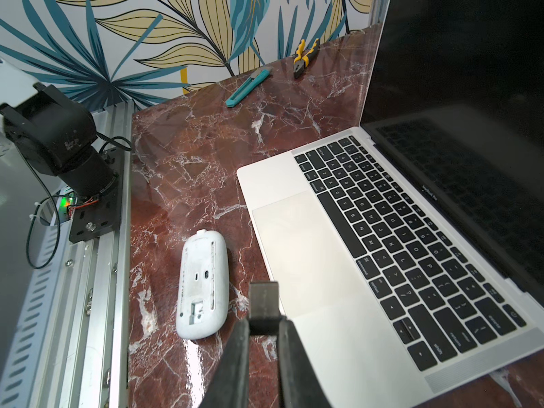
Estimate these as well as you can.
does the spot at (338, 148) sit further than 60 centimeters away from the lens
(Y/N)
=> N
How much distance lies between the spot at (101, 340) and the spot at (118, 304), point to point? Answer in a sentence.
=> The real-world distance between the spot at (101, 340) and the spot at (118, 304) is approximately 3.6 centimeters.
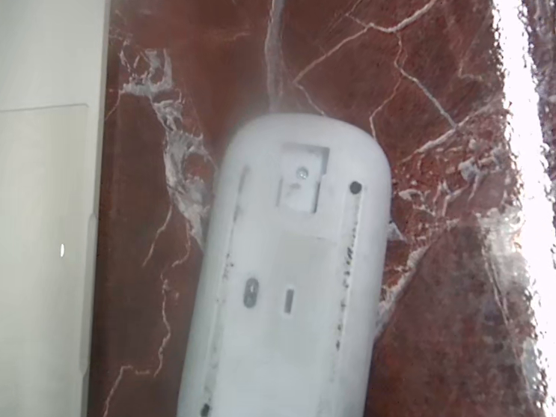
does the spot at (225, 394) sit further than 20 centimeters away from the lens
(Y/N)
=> N
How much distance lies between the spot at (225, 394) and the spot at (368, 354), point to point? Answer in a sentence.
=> The real-world distance between the spot at (225, 394) and the spot at (368, 354) is approximately 4.3 centimeters.
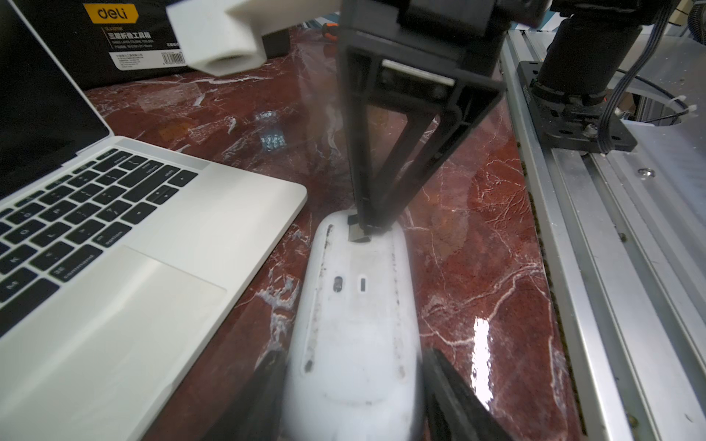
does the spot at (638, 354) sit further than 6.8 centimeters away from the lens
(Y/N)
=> Y
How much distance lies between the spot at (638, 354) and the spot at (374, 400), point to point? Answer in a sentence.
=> The real-world distance between the spot at (638, 354) and the spot at (374, 400) is approximately 13.0 centimeters.
